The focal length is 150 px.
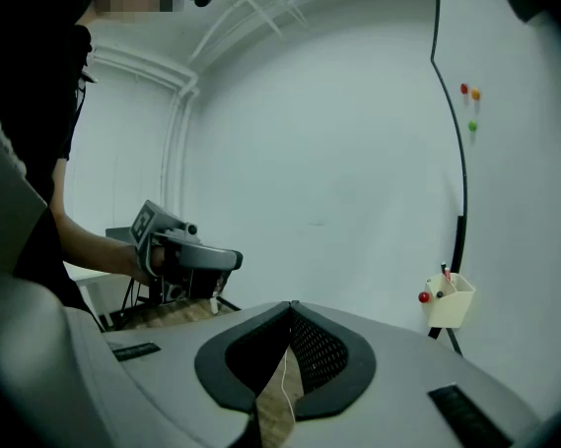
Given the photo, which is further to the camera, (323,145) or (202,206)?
(202,206)

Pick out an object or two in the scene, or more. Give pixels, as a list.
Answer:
- cup [447,297]

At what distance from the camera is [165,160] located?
1450 millimetres

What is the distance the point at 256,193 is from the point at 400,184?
3.320ft

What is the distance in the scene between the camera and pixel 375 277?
743mm

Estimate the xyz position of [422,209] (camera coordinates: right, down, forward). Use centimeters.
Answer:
(74.9, -8.3, 59.2)

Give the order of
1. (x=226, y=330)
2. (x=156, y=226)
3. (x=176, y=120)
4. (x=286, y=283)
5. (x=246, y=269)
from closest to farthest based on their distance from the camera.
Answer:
1. (x=226, y=330)
2. (x=156, y=226)
3. (x=286, y=283)
4. (x=246, y=269)
5. (x=176, y=120)

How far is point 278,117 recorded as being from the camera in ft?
3.500

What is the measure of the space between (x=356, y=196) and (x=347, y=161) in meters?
0.220

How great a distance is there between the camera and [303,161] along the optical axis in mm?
973

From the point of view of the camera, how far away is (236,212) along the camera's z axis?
1.352m

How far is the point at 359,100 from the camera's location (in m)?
0.732

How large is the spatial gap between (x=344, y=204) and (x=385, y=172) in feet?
0.978

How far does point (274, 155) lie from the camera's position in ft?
3.604

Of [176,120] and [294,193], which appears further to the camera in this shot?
[176,120]

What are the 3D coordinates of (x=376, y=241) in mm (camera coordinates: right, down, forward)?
(540, 100, 742)

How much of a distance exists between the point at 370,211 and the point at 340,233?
8.67 inches

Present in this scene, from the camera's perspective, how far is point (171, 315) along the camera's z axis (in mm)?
1258
